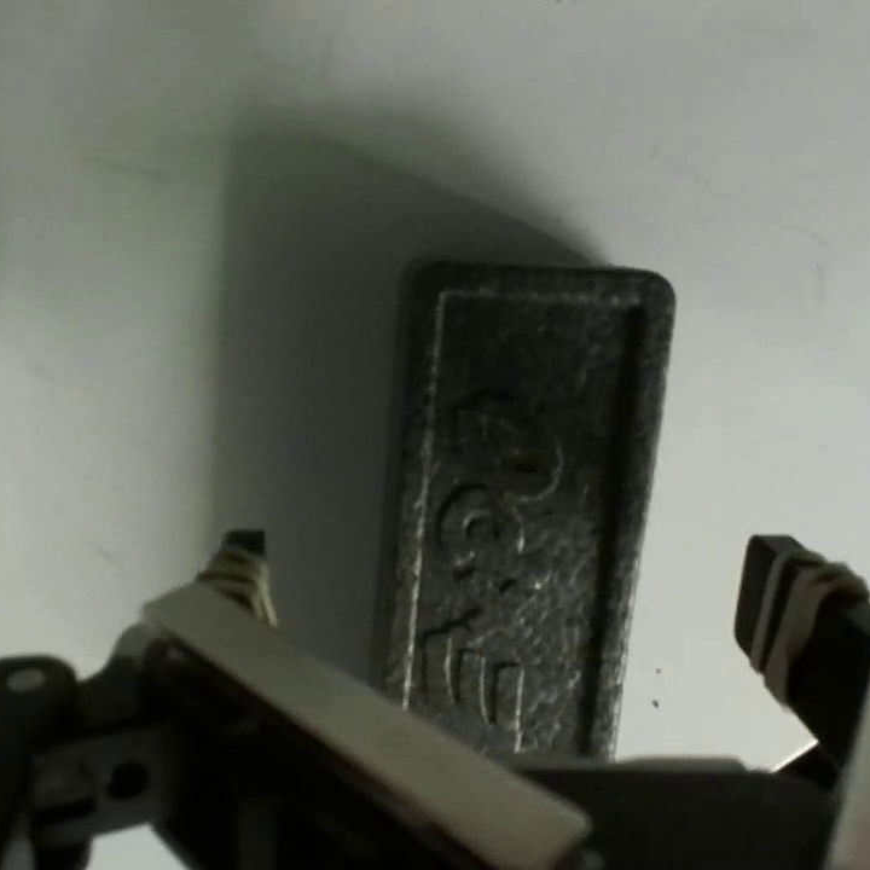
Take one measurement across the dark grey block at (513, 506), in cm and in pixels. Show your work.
Real size ≈ 5.0 cm
Edges: (390, 495), (643, 518)
Size in pixels = sqrt((643 - 390)^2 + (518 - 495)^2) = 254 px
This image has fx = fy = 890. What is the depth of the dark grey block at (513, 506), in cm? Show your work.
Distance from the camera = focal length * real size / size in pixels = 890 * 5.0 / 254 = 17.5 cm
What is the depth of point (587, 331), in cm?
17.3
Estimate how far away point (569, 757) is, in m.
0.191
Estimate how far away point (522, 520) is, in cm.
18.2
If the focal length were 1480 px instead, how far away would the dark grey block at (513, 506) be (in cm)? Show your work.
Distance from the camera = focal length * real size / size in pixels = 1480 * 5.0 / 254 = 29.1 cm
